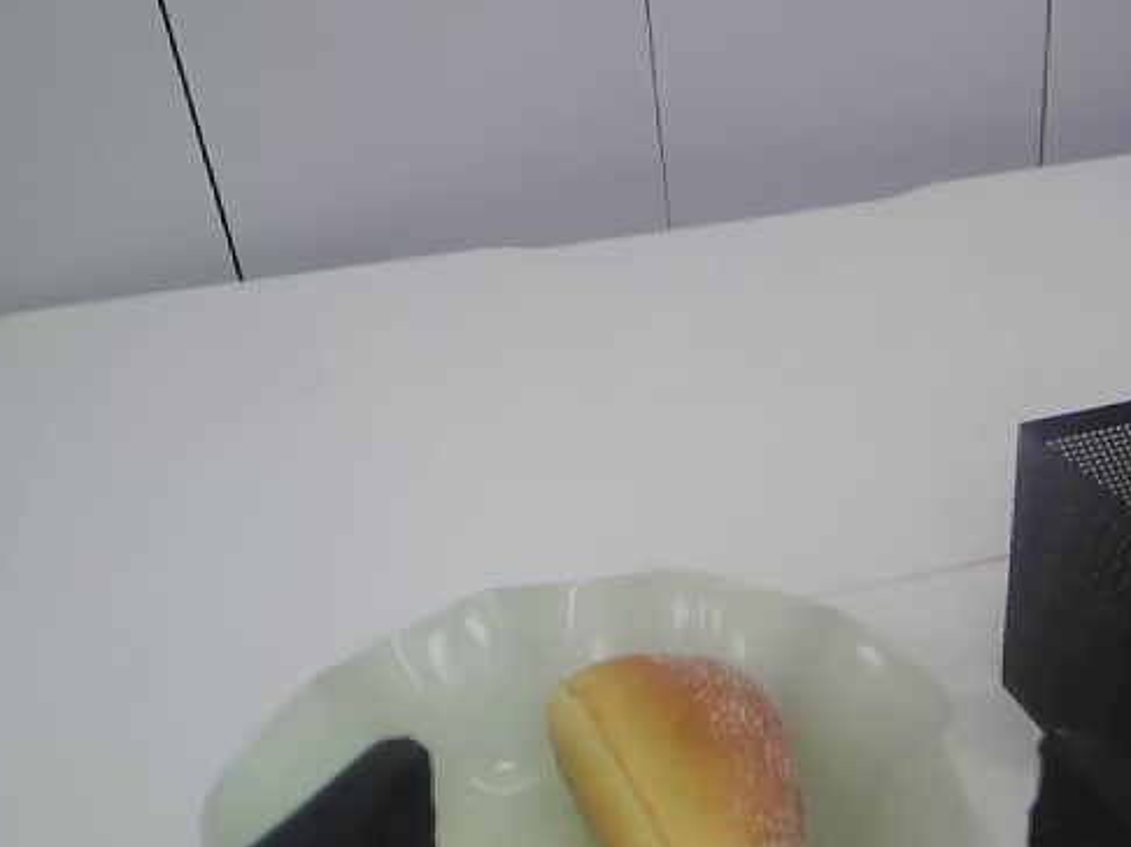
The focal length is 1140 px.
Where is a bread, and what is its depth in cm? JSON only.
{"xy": [669, 745], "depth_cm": 32.8}
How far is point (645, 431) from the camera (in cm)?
65.4
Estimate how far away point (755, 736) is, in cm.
33.0
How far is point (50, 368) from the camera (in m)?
0.82
